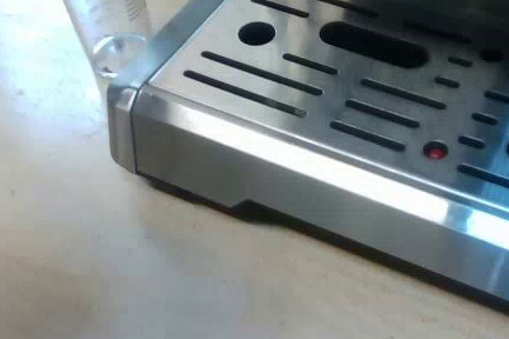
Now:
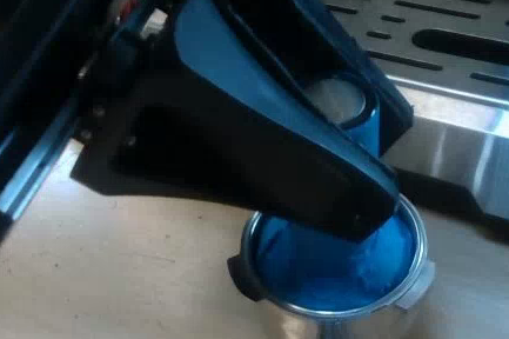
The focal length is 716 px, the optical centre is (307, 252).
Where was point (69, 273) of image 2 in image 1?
out of view
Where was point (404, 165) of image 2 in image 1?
[500, 291]
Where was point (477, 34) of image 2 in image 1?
out of view
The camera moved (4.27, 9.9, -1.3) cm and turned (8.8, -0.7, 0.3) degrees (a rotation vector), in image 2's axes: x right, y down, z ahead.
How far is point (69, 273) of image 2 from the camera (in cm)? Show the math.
In image 1: out of view, so can't triangulate
Depth by eye ~ 31.4 cm
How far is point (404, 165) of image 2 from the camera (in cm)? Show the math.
In image 1: (500, 291)
Lens distortion: small
With the camera's turn undone = (500, 291) rotated by (-8.8, 0.7, -0.3) degrees = (514, 402)
Shift in y = 402 - 165 = 237 px
Pixels from centre = 402 - 252 = 150 px
Depth = (focal length * move down - pixels from centre * move ahead) / shift = (716 * 9.9 - 150 * (-1.3)) / 237 = (7088.4 - (-195)) / 237 = 7283.4 / 237 = 30.7 cm
